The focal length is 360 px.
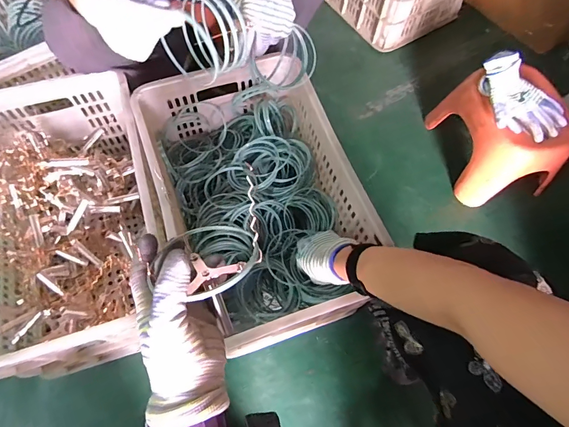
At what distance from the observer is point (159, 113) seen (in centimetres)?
78.3

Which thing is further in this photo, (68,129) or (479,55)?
(479,55)

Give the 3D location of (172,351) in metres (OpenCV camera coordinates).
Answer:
(-0.088, 0.108, 0.278)

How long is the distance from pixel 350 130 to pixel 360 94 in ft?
0.467

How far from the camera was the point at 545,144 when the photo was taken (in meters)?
0.796

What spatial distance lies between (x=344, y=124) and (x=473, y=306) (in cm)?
78.6

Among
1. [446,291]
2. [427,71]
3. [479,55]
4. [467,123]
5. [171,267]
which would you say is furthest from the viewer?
[427,71]

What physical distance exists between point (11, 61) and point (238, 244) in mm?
647

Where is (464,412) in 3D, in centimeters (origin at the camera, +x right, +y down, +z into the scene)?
(22.0, 24.3, 45.2)

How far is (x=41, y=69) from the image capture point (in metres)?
0.805

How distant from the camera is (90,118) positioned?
0.826 m

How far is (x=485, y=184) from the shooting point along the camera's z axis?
2.907ft

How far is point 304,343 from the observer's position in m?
0.787

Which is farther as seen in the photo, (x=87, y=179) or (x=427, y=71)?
(x=427, y=71)

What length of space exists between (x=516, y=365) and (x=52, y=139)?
91.6 centimetres

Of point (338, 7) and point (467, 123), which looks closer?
point (467, 123)

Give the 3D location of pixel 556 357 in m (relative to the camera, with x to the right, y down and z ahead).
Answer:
(0.190, 0.101, 0.261)

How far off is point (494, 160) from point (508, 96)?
0.449 ft

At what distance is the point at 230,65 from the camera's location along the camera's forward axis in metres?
0.542

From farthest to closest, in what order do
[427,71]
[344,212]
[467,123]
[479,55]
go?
[427,71], [479,55], [467,123], [344,212]

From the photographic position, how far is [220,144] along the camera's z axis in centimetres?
85.0

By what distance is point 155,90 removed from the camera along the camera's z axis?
29.34 inches

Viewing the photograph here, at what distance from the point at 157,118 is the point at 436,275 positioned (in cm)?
66.5
